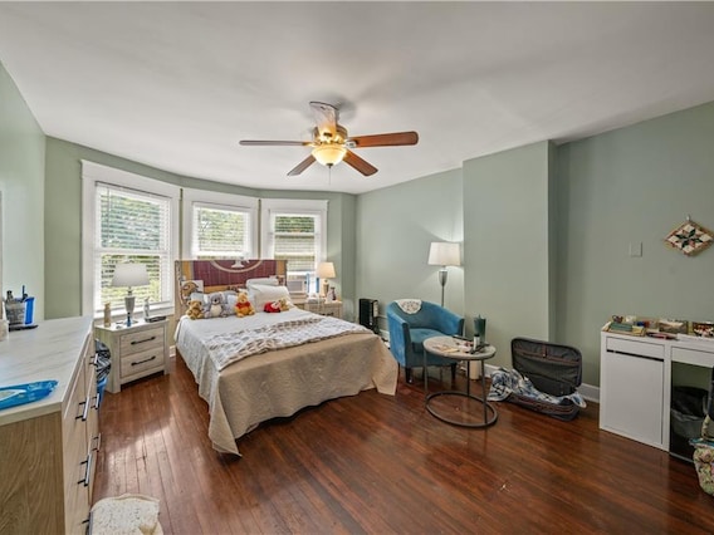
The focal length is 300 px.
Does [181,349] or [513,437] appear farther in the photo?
[181,349]

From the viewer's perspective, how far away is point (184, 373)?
3.49 metres

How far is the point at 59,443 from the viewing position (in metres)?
0.89

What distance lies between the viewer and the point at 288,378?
99.3 inches

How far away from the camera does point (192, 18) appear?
147cm

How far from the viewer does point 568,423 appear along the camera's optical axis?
2.68m

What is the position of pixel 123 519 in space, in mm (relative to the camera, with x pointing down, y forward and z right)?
(1294, 1457, -1203)

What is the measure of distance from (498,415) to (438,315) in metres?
1.33

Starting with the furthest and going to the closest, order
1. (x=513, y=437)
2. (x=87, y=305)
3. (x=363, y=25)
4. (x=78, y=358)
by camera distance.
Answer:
(x=87, y=305) → (x=513, y=437) → (x=363, y=25) → (x=78, y=358)

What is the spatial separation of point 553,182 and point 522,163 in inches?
14.6

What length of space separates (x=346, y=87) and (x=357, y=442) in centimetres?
263

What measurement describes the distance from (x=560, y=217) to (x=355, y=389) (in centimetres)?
284

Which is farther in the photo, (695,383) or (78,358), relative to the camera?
(695,383)

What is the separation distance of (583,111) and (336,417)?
132 inches

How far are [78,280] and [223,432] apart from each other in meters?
2.58

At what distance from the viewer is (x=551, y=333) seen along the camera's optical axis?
10.6 feet

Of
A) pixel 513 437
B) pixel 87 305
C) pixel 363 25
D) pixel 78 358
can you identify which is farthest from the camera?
pixel 87 305

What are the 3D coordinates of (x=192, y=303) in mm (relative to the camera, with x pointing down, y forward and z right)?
(458, 3681, -2113)

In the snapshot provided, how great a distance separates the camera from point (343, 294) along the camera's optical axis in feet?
18.0

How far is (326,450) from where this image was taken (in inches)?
86.2

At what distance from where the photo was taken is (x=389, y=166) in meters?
3.99

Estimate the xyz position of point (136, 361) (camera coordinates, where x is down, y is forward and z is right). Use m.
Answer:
(1.03, 3.12, -2.43)

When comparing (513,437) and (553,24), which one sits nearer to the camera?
(553,24)
